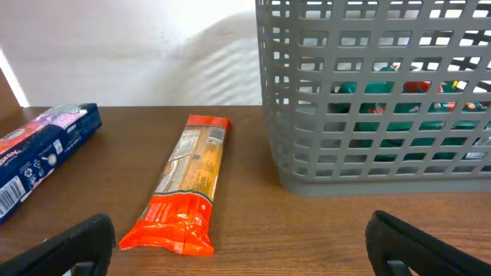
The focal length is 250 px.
TCP to the orange packet along tool axis (inches) = 5
fingertip-to-orange packet lateral offset (inches; positive means right) = -3
